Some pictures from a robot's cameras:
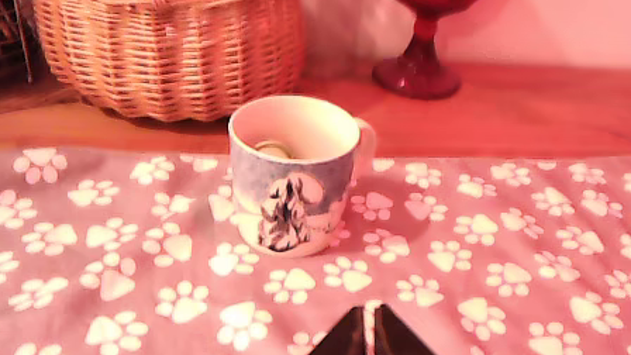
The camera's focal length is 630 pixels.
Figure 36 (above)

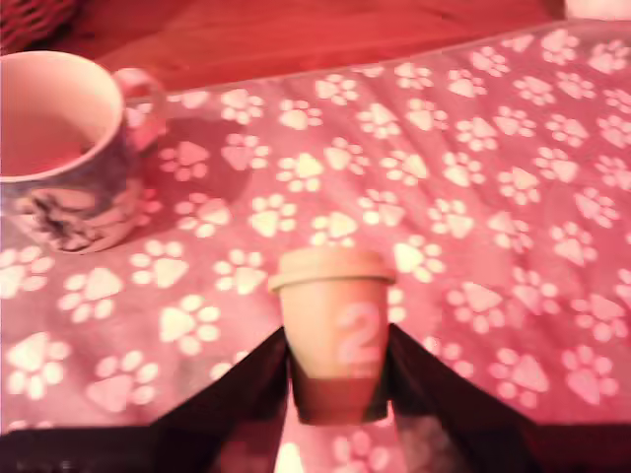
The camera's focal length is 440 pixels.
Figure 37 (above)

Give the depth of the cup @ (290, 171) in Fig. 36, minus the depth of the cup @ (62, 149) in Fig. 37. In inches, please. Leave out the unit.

3.9

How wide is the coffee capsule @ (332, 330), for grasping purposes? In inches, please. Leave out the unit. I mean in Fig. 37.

1.0

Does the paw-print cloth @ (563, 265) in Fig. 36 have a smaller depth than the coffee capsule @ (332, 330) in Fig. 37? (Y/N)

N

